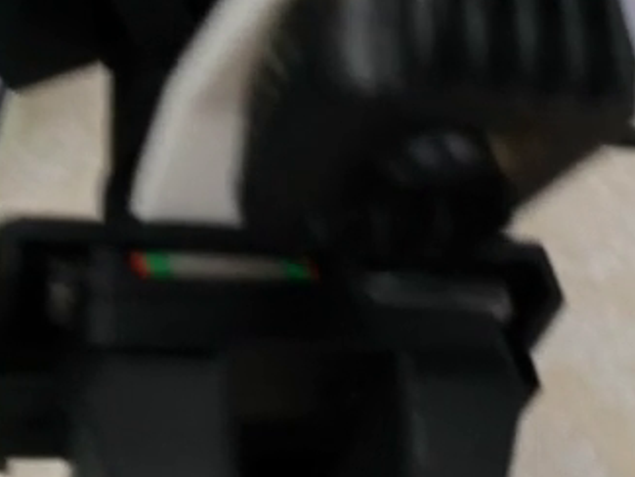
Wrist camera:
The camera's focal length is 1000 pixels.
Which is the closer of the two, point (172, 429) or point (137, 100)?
Point (172, 429) is closest.
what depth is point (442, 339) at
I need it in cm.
About 15.6 cm from the camera.
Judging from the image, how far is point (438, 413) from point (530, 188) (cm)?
Somewhere around 4.8 cm.
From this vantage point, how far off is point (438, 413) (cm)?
About 14.8 cm from the camera.
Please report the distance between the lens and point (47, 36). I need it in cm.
About 24.5 cm from the camera.
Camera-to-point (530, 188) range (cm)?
About 11.3 cm from the camera.
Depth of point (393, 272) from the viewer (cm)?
16.8 cm, roughly.
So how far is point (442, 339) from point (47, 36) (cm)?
I get 14.2 cm.
